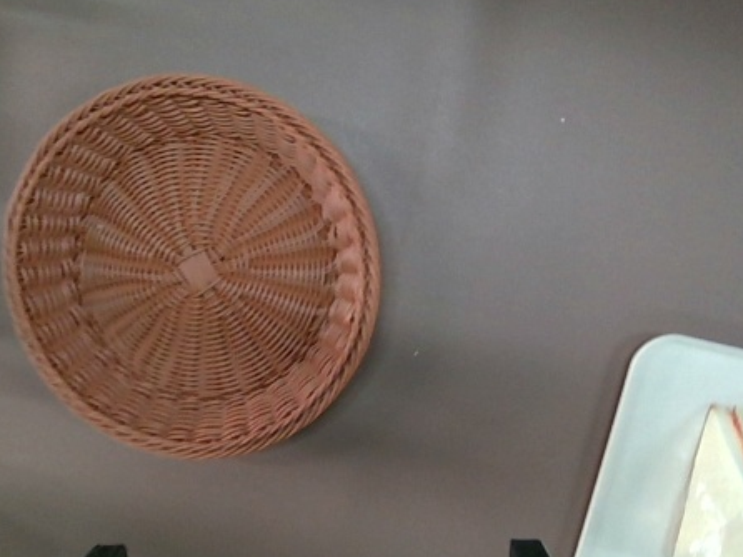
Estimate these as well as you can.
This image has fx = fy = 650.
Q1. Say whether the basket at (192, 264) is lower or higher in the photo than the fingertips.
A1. higher

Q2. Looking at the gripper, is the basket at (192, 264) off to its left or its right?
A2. left

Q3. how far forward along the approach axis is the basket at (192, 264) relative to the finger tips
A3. 0.383 m

